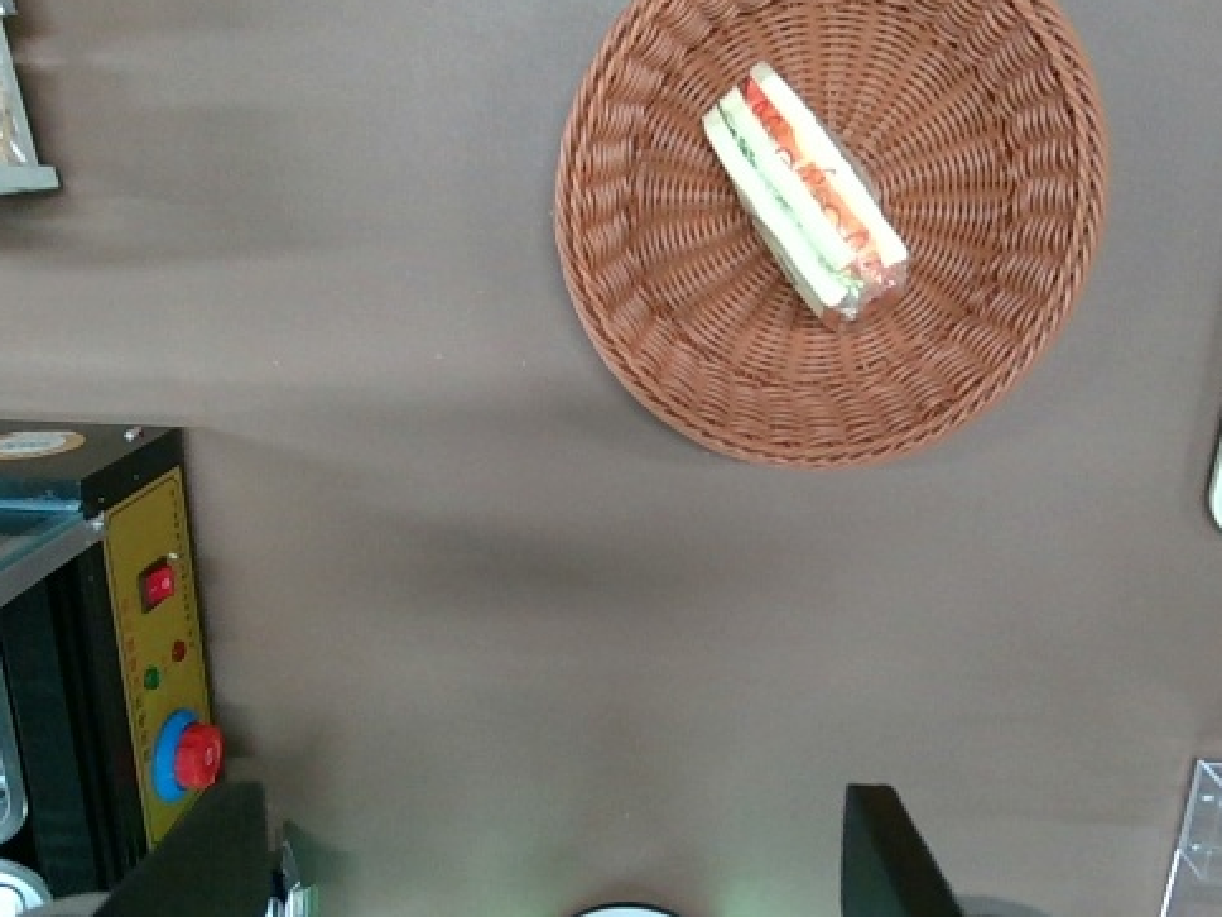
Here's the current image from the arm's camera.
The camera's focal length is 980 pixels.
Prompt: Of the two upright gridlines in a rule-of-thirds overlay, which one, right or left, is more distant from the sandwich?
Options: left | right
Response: left

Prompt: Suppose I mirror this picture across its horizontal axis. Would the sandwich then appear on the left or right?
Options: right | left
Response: right

